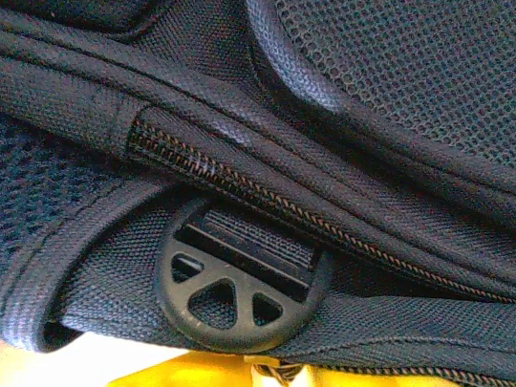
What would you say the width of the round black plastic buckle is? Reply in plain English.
The round black plastic buckle: about 31 mm.
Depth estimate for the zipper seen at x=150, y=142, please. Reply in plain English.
Estimated at 77 mm.
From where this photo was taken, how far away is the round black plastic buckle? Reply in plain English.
It's 69 mm away.
